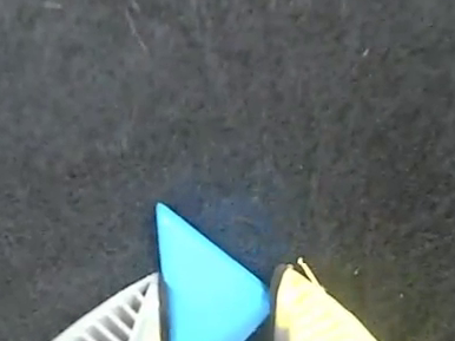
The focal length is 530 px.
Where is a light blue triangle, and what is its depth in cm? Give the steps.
Location: (202, 300)
Edges: (161, 306), (269, 296)
Span in the image = √((269 − 161)² + (306 − 296)²) = 108 px
True span ≈ 2.3 cm
Depth = focal length × true span ÷ span in the image = 530 × 2.3 ÷ 108 = 11.3 cm
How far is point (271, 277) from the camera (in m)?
0.116
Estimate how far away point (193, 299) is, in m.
0.109
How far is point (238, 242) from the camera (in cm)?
11.2
